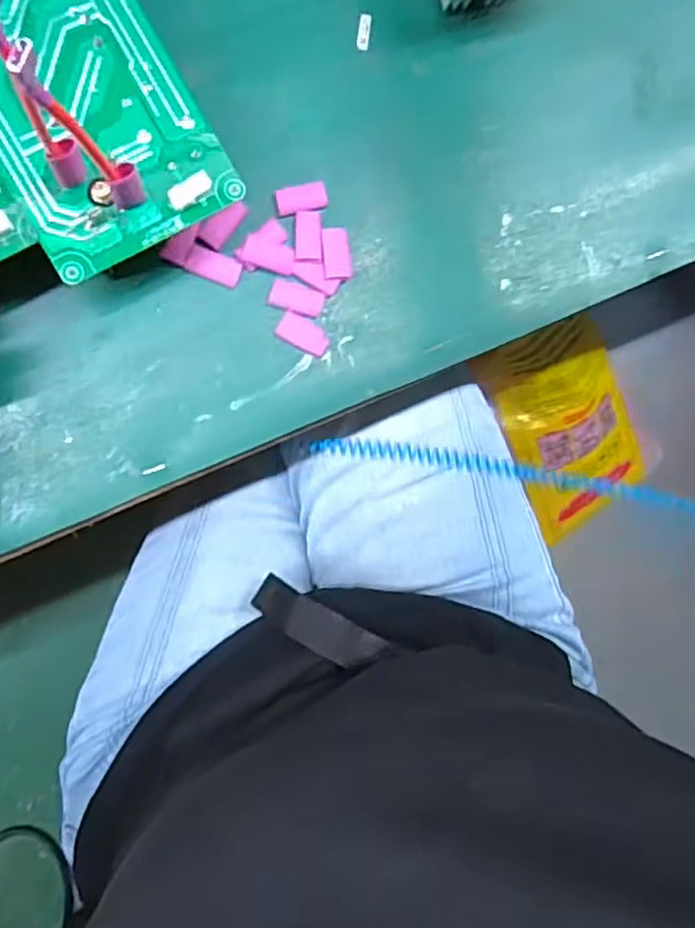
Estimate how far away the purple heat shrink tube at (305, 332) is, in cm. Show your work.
Endpoints: (278, 322), (328, 348)
Actual size ≈ 2.7 cm
Size in pixels = √((328 - 278)² + (348 - 322)²) = 56 px
Focal length ≈ 670 px
Depth = focal length × actual size / size in pixels = 670 × 2.7 / 56 = 32.3 cm
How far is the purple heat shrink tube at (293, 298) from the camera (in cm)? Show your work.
Endpoints: (270, 289), (324, 306)
Actual size ≈ 2.6 cm
Size in pixels = √((324 - 270)² + (306 - 289)²) = 57 px
Depth = focal length × actual size / size in pixels = 670 × 2.6 / 57 = 30.6 cm
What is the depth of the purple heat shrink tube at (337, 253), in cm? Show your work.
Endpoints: (333, 227), (340, 280)
Actual size ≈ 2.5 cm
Size in pixels = √((340 - 333)² + (280 - 227)²) = 53 px
Depth = focal length × actual size / size in pixels = 670 × 2.5 / 53 = 31.6 cm
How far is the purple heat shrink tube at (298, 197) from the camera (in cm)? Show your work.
Endpoints: (276, 204), (327, 194)
Actual size ≈ 2.5 cm
Size in pixels = √((327 - 276)² + (204 - 194)²) = 52 px
Depth = focal length × actual size / size in pixels = 670 × 2.5 / 52 = 32.2 cm
